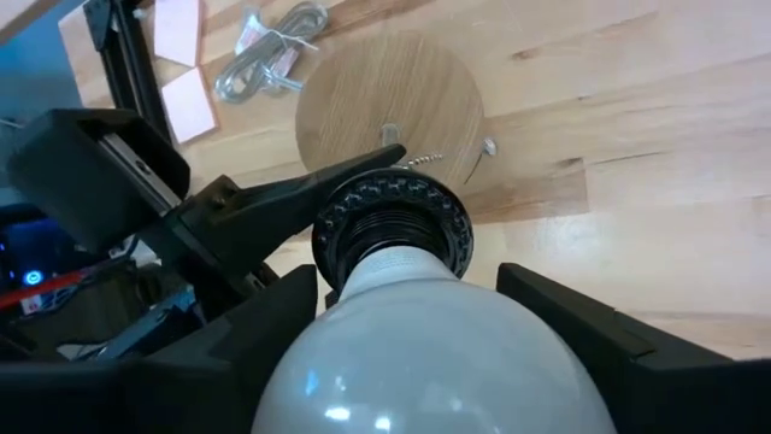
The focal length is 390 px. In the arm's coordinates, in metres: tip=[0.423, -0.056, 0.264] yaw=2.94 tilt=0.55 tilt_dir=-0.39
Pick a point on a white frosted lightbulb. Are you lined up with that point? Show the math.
White frosted lightbulb: at (415, 344)
Going straight down, the gripper lands at: (557, 169)
Error right in the image ≈ 0.021 m (measured in the arm's xy plane; from this camera angle, the point appears left of the landing spot)
Error up in the image ≈ 0.012 m (measured in the arm's xy plane; from this camera angle, the point appears below the landing spot)
Image right, in the arm's axes = (cos(yaw), sin(yaw)) = (cos(2.94), sin(2.94)) = (-0.980, 0.200)
Image up, in the arm's axes = (-sin(yaw), cos(yaw)) = (-0.200, -0.980)
Move = error right × image right + error up × image up = 0.021 × (-0.980, 0.200) + 0.012 × (-0.200, -0.980) = (-0.023, -0.008) m
Goal = tip + move = (0.423, -0.056) + (-0.023, -0.008) = (0.400, -0.064) m
Length of the move = √((-0.023)² + (-0.008)²) = 0.024 m
Lined up (within 0.02 m)? 0.024 ≥ 0.02, so no
